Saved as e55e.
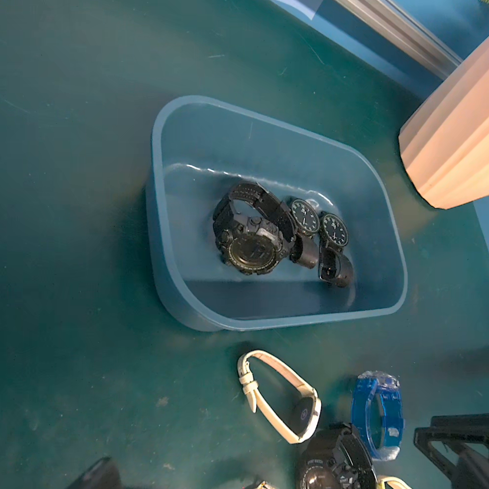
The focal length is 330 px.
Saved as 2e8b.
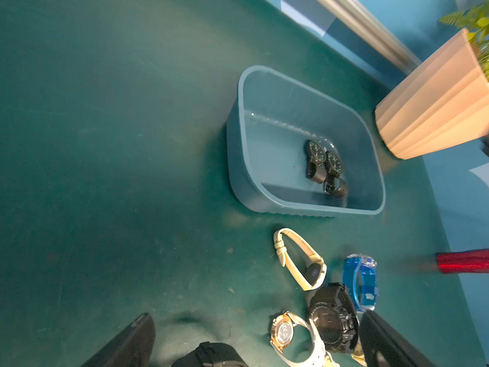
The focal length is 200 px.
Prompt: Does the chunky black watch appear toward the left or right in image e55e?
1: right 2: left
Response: 1

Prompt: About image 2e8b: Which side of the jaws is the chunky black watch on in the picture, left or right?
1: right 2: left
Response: 1

